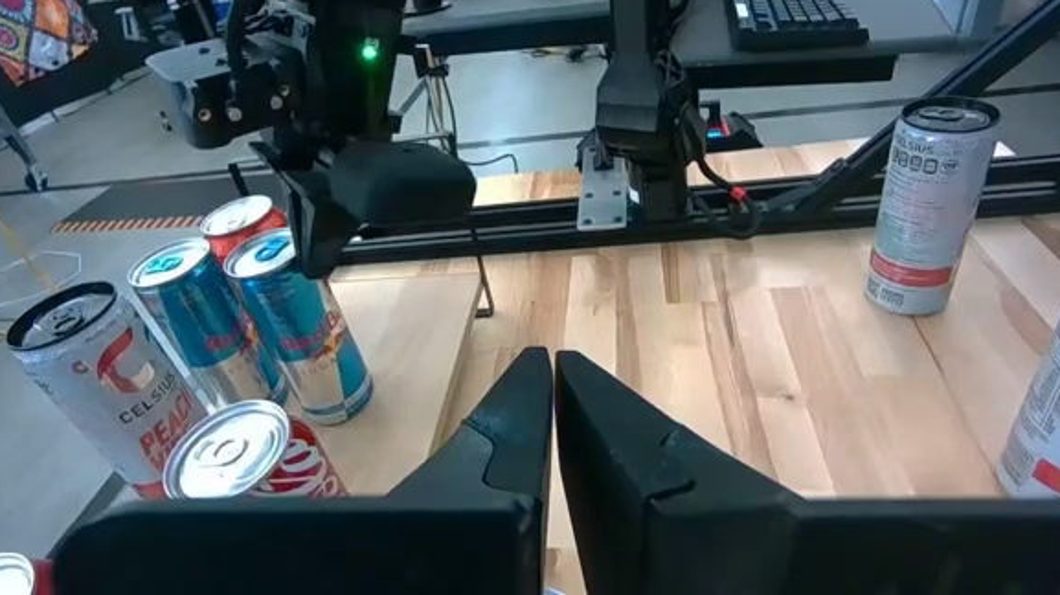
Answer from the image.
Q1. does moving the blue Red Bull can seen at (x=291, y=302) to the red cola can seen at (x=248, y=454) mean bringing it closer to the camera or farther from the camera?
A1. closer

Q2. The gripper's maximum opening is 1 in. Is the blue Red Bull can seen at (x=291, y=302) narrow enough to go between the fingers? Write 1 for yes and 0 for no.
A2. 0

Q3. If the robot picked up the blue Red Bull can seen at (x=291, y=302), which way would it have to carry it in the image to reach the red cola can seen at (x=248, y=454), down or up?
A3. down

